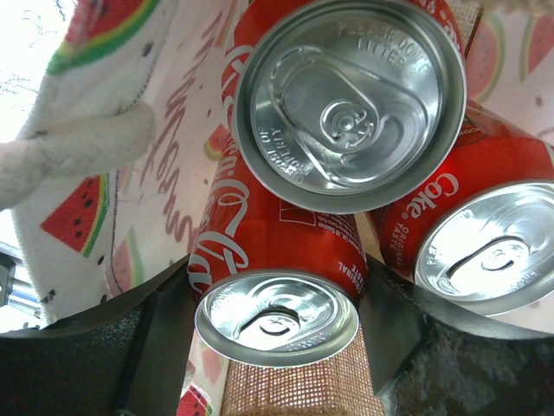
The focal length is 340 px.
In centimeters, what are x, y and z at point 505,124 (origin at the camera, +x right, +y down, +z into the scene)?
(7.1, -2.8, 10.5)

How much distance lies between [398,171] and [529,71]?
9.5 centimetres

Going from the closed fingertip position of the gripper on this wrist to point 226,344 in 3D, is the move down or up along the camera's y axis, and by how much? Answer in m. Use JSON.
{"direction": "down", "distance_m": 0.026}

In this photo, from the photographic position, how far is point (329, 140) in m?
0.081

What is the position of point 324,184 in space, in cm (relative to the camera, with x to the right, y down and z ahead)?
(1.2, -0.7, 9.1)

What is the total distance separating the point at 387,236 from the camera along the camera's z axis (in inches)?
4.24

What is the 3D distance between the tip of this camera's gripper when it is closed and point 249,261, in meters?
0.055

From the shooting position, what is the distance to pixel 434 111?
7.9 cm

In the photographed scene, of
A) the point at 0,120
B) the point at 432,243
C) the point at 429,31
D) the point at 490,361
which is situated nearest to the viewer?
the point at 490,361

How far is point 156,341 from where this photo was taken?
0.223ft

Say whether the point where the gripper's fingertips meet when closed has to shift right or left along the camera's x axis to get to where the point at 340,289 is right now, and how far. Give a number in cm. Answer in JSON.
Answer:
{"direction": "right", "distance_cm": 1.8}

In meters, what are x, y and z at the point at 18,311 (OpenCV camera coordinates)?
(-0.256, 0.097, 0.327)

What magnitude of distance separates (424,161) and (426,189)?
1.3cm

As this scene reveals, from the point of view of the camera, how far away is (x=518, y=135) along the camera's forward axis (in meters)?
0.098

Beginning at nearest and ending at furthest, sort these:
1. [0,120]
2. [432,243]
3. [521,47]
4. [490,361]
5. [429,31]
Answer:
[490,361] < [429,31] < [432,243] < [521,47] < [0,120]

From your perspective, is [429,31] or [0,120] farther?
[0,120]

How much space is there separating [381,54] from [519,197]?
0.184ft

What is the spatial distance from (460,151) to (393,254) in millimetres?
36

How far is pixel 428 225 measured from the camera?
97mm

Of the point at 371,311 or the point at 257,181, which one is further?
the point at 257,181

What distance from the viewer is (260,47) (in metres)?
0.069

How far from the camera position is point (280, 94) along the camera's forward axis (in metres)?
0.077

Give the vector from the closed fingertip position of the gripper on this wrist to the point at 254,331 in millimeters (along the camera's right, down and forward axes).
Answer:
(-8, 19, -42)

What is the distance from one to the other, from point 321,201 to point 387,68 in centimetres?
3.7

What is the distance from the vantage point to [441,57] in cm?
7.3

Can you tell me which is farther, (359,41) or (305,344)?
(305,344)

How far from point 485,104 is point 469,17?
0.142 feet
